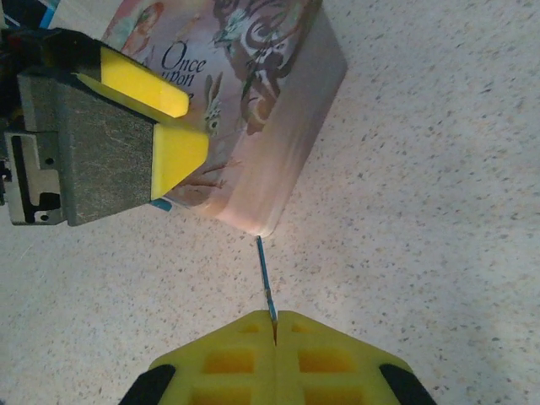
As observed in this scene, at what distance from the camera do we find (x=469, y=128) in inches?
8.77

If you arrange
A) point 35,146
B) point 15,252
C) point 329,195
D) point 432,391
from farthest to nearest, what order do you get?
point 15,252 → point 329,195 → point 432,391 → point 35,146

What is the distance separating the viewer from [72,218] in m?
0.14

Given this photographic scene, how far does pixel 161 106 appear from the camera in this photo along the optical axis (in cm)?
22.9

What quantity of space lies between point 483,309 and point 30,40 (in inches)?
10.83

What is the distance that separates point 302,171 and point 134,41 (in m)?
0.20

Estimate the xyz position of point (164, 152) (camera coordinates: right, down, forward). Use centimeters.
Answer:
(-4.5, -2.2, 13.8)

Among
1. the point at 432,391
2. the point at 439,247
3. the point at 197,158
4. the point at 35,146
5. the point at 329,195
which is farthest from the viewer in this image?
the point at 329,195

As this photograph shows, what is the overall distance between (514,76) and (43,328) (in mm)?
511

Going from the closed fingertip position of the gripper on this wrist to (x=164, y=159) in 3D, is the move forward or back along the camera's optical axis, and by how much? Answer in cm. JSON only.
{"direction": "forward", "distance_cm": 4.7}

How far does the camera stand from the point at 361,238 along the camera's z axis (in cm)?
23.5

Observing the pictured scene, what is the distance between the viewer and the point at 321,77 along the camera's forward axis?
0.25 metres

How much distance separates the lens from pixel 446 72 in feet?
0.80

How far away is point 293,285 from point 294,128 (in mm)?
117

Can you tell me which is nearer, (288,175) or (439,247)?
(439,247)

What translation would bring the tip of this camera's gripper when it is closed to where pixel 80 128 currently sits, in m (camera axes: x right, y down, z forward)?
(-0.072, -0.063, 0.028)

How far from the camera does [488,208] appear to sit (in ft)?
0.67

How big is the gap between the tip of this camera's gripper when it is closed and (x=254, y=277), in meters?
0.18

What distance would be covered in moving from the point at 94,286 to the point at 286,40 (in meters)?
0.32

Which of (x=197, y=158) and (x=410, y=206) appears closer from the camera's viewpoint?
(x=197, y=158)

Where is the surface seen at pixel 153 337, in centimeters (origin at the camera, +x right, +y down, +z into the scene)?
(-10.6, 11.9, 29.7)

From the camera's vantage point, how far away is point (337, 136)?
27.0 cm

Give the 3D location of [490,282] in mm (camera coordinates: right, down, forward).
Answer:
(128, 45, 191)

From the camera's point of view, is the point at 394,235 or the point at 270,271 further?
the point at 270,271

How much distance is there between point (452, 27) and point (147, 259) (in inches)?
13.24

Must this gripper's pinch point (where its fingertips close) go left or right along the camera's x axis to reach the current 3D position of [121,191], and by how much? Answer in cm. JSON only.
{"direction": "left", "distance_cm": 6.4}

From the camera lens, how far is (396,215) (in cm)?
22.8
